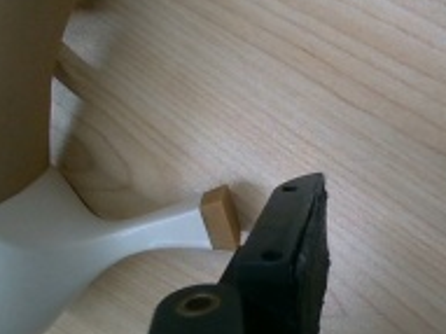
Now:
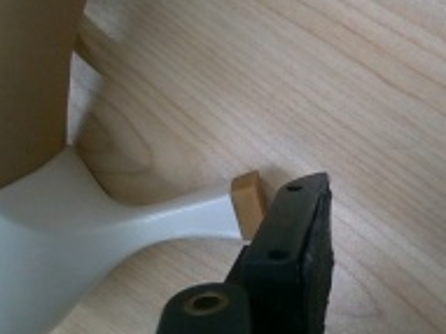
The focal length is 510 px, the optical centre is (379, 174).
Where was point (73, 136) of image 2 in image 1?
[56, 157]
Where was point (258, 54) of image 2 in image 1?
[225, 77]
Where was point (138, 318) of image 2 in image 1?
[123, 324]
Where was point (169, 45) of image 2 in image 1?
[143, 70]
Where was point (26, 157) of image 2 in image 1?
[11, 180]
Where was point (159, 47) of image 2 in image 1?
[134, 72]
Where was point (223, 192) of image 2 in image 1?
[195, 205]
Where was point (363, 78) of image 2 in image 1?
[322, 96]
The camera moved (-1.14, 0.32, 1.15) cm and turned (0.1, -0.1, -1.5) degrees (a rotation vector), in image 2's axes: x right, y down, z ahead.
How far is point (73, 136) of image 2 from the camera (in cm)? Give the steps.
Same point in image 1: (56, 157)
Lens distortion: small
Without the rotation = (56, 157) rotated by (-0.1, 0.1, 1.5) degrees = (58, 149)
Shift in x = 58 - 73 = -15 px
Pixels from centre = 58 - 379 = -321 px
Depth = (focal length · move right - pixels from centre · move ahead) / shift = (510 · (-1.14) - (-321) · 1.15) / (-15) = (-581.4 - (-369.15)) / (-15) = -212.25 / (-15) = 14.2 cm
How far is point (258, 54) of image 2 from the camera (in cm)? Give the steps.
Same point in image 1: (225, 77)
Lens distortion: small
Without the rotation = (225, 77) rotated by (-0.1, 0.1, 1.5) degrees = (229, 74)
Shift in x = 229 - 258 = -29 px
Pixels from centre = 229 - 379 = -150 px
Depth = (focal length · move right - pixels from centre · move ahead) / shift = (510 · (-1.14) - (-150) · 1.15) / (-29) = (-581.4 - (-172.5)) / (-29) = -408.9 / (-29) = 14.1 cm
